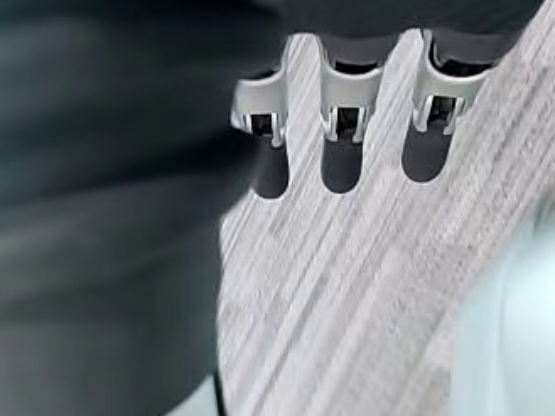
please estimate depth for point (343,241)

71 centimeters.

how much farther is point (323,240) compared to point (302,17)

65 centimeters.

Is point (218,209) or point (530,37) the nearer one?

Point (218,209).

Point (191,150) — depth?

6 centimeters.

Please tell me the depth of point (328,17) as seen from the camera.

8 centimeters.

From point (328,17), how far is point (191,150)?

4 centimeters.

